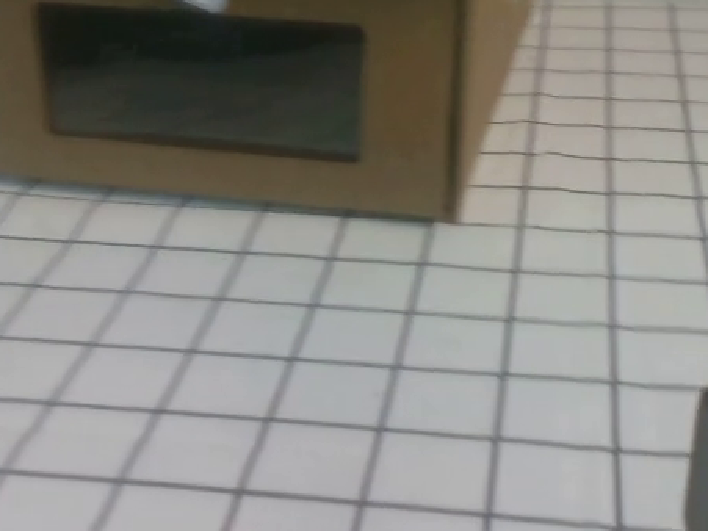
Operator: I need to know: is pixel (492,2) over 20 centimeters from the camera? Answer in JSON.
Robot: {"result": true}
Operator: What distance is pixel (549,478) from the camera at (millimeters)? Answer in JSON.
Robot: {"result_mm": 356}
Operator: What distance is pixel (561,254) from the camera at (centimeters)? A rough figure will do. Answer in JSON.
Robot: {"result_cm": 47}
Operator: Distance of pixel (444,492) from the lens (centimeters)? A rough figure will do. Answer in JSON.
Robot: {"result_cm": 35}
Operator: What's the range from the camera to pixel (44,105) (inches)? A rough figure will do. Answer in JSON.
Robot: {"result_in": 21}
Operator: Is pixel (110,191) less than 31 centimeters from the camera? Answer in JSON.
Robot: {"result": false}
